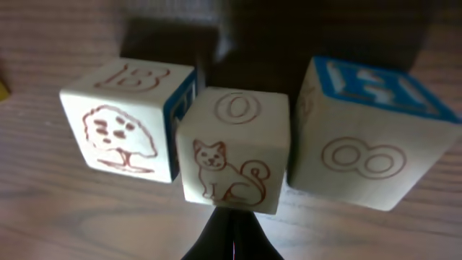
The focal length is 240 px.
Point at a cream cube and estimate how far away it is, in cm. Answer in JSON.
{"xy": [377, 129], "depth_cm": 5.1}
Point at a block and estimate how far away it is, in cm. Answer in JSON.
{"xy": [127, 103], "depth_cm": 6.1}
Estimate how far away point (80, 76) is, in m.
0.093
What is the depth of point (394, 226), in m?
0.110
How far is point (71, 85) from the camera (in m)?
0.065
